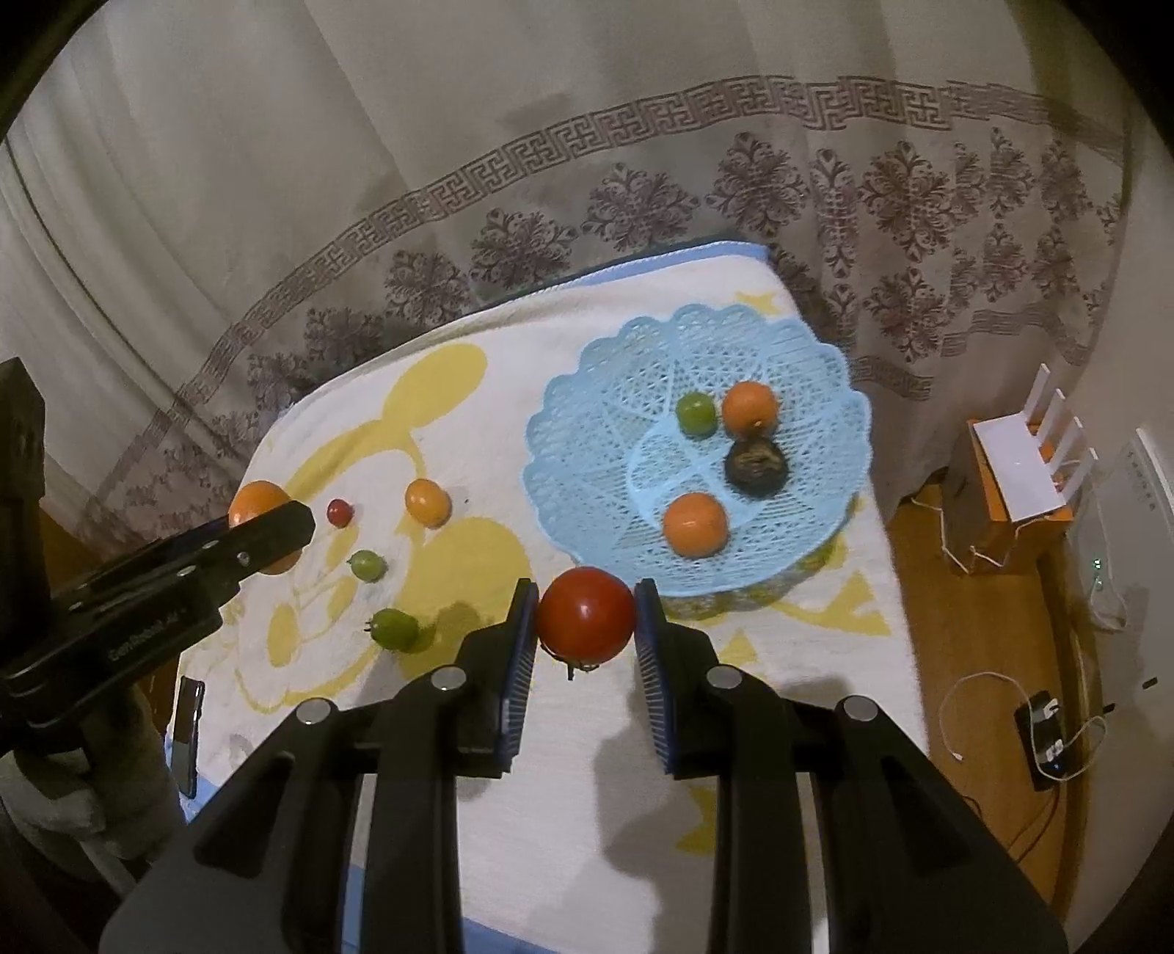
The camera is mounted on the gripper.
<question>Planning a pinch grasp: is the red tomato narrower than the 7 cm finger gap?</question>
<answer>Yes</answer>
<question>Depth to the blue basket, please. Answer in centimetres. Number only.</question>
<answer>32.7</answer>
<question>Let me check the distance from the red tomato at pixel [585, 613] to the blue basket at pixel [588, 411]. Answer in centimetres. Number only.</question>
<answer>23.2</answer>
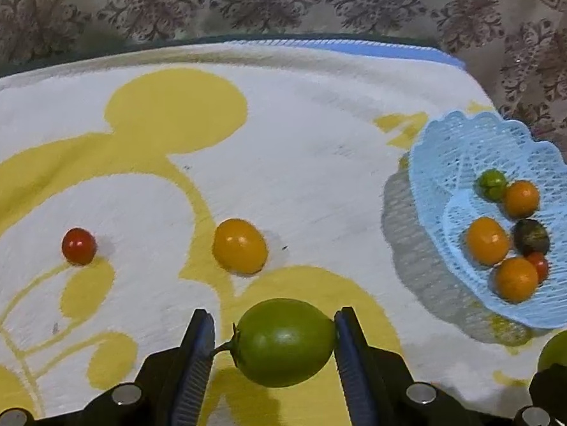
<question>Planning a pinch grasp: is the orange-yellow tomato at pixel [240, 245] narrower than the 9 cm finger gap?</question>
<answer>Yes</answer>
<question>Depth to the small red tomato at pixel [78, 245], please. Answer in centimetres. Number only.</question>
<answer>27.9</answer>
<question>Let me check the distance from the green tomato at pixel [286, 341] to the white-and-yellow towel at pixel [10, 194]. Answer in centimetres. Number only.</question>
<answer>32.8</answer>
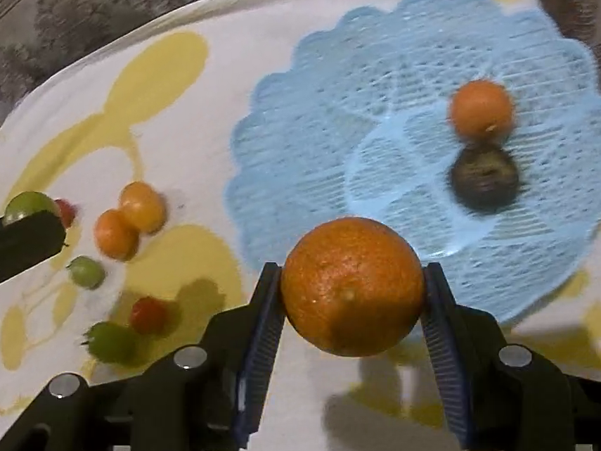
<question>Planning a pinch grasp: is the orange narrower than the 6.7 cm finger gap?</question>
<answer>Yes</answer>
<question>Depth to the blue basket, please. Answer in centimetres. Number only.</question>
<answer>26.9</answer>
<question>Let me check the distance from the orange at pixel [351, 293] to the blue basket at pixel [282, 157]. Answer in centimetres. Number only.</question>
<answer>17.5</answer>
